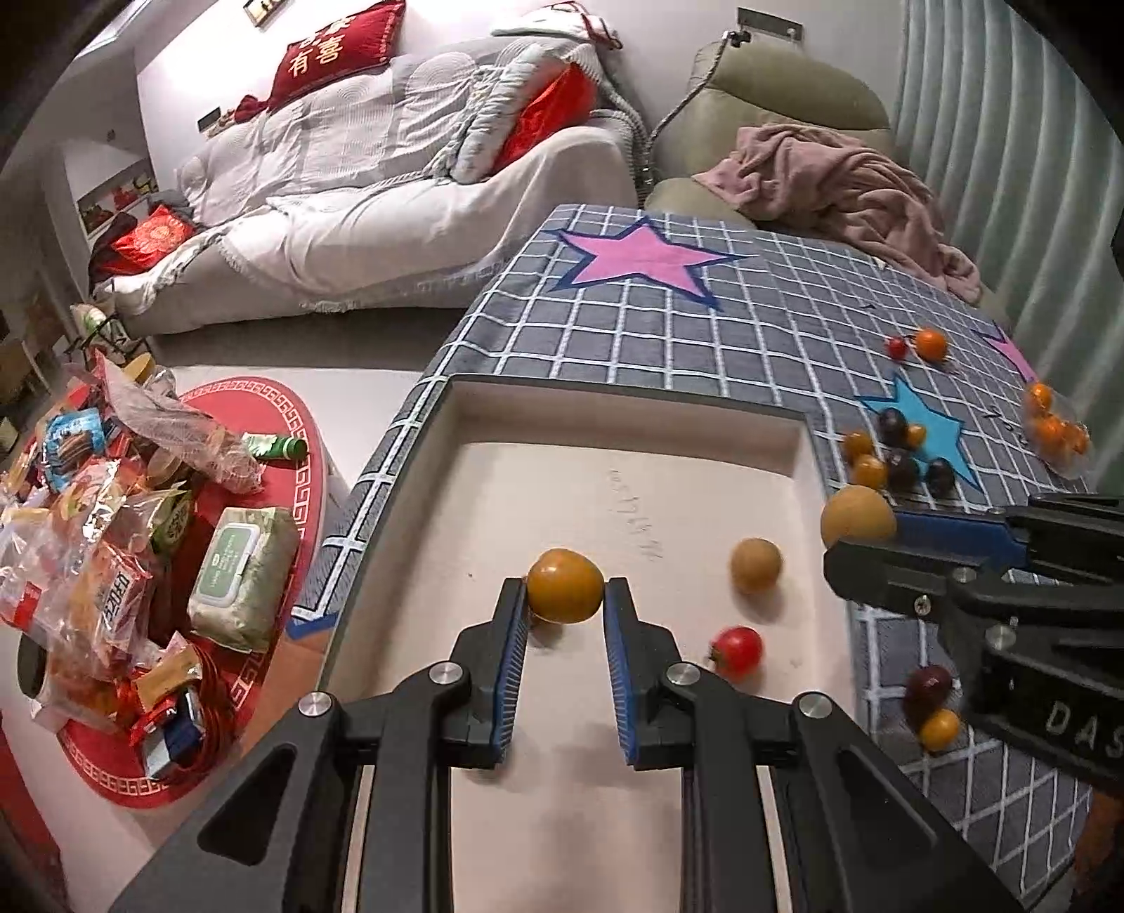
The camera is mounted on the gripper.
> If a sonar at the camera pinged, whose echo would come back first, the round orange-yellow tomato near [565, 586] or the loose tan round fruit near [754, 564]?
The round orange-yellow tomato
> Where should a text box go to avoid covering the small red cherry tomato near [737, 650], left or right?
Left
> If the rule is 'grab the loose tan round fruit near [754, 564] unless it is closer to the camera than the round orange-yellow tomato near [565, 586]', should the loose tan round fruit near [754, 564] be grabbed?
Yes
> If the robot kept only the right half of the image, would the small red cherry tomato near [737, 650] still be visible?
Yes
